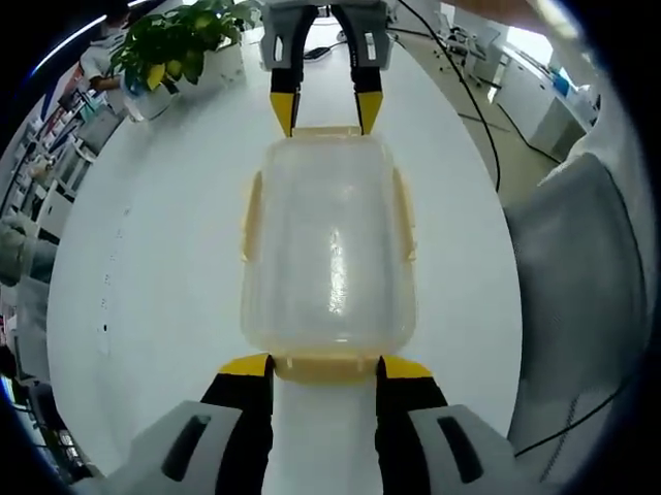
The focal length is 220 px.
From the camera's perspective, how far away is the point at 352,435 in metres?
0.152

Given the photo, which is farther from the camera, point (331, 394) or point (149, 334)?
point (149, 334)

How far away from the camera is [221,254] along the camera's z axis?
22.4 cm

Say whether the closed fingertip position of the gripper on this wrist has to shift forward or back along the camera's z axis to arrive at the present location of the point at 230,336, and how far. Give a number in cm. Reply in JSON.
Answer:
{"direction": "forward", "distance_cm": 6.9}

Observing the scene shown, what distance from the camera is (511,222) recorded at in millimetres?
212

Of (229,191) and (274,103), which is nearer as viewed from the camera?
(274,103)

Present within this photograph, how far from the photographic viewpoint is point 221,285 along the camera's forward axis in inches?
8.34

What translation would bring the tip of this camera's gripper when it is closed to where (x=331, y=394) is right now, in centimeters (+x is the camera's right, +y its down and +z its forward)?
(0.6, 7.6, 4.4)

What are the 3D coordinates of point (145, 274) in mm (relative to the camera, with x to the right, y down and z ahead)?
(-254, 28, 225)

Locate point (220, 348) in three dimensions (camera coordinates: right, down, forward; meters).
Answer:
(-0.109, 0.095, 0.189)

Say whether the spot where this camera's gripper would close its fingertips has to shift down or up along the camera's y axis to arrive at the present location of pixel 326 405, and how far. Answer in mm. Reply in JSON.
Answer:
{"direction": "down", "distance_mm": 87}

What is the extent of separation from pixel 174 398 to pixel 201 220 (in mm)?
229

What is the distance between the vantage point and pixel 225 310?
0.202 meters

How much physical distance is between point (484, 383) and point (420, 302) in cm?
12.4

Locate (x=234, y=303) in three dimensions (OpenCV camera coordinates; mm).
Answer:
(-94, 49, 204)

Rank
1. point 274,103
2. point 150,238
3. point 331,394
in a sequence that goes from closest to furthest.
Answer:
point 274,103, point 331,394, point 150,238

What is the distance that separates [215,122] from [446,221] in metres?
0.428

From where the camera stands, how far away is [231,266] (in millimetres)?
218

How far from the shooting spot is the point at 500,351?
0.538 feet

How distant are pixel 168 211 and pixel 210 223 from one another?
0.308 ft

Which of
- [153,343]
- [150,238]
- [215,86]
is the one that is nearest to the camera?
[153,343]

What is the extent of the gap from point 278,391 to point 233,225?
0.606 ft

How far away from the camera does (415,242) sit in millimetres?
212

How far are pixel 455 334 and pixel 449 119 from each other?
1.141 feet

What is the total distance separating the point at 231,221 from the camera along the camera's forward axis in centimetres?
23.8

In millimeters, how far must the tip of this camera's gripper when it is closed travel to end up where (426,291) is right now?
122
